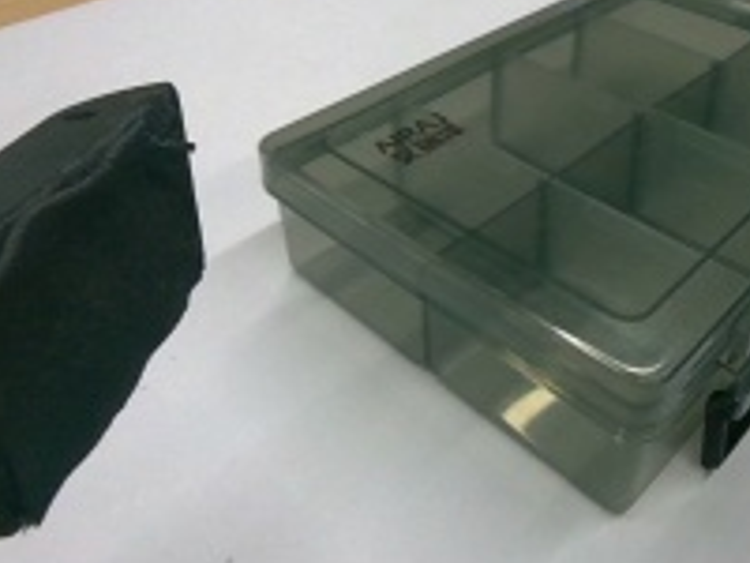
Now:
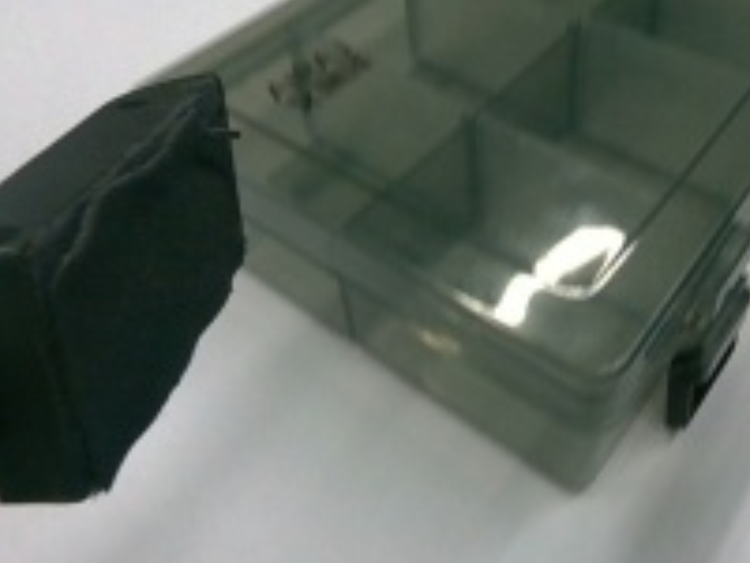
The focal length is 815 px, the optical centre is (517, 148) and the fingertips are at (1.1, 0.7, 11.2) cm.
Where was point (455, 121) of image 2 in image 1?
[532, 182]
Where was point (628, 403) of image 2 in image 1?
[668, 419]
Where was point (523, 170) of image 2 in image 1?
[586, 224]
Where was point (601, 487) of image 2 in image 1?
[639, 513]
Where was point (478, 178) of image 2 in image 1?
[547, 226]
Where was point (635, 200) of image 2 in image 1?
[681, 255]
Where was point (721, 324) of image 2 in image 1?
out of view
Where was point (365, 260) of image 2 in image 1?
[453, 282]
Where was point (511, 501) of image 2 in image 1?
[557, 516]
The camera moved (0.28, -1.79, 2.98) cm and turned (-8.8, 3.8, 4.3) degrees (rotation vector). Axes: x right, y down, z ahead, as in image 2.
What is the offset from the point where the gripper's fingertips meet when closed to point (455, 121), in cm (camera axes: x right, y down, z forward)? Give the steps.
In image 1: (532, 182)
Lens distortion: small
Without the rotation = (532, 182) rotated by (8.8, -3.8, -4.3) degrees = (476, 57)
Parallax in y = 57 - 121 = -64 px
Pixels from centre = 57 - 148 = -91 px
Depth = (focal length · move down - pixels from centre · move ahead) / parallax = (815 · (-1.79) - (-91) · 2.98) / (-64) = (-1458.85 - (-271.18)) / (-64) = -1187.67 / (-64) = 18.6 cm
Right of the camera = (x - centre x) · depth / focal length = (455 - 517) · 18.6 / 815 = -1.4 cm
Down from the camera = (y - centre y) · depth / focal length = (121 - 148) · 18.6 / 815 = -0.6 cm
From the fingertips = (right, down, depth) - fingertips = (-1.4, -0.6, 18.6) - (1.1, 0.7, 11.2) = (-2.5, -1.3, 7.4) cm
If I closed now, would that point be between the fingertips? no
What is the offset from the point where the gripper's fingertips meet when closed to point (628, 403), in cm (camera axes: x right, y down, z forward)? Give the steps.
In image 1: (668, 419)
Lens distortion: small
Without the rotation = (668, 419) rotated by (8.8, -3.8, -4.3) degrees = (623, 274)
Parallax in y = 274 - 403 = -129 px
Pixels from centre = 274 - 148 = 126 px
Depth = (focal length · move down - pixels from centre · move ahead) / parallax = (815 · (-1.79) - 126 · 2.98) / (-129) = (-1458.85 - 375.48) / (-129) = -1834.33 / (-129) = 14.2 cm
Right of the camera = (x - centre x) · depth / focal length = (628 - 517) · 14.2 / 815 = 1.9 cm
Down from the camera = (y - centre y) · depth / focal length = (403 - 148) · 14.2 / 815 = 4.4 cm
From the fingertips = (right, down, depth) - fingertips = (1.9, 4.4, 14.2) - (1.1, 0.7, 11.2) = (0.8, 3.7, 3.0) cm
If I closed now, would that point be between the fingertips? no
